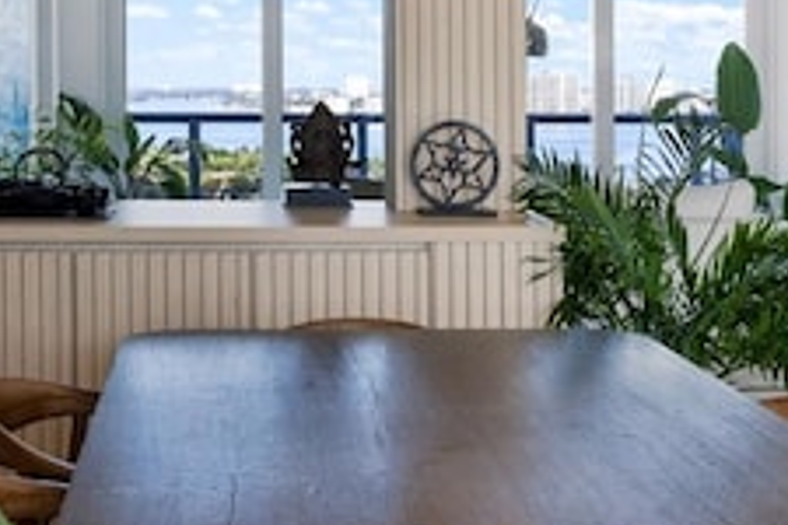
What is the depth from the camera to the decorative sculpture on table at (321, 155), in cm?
437.9
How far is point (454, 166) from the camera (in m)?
4.19
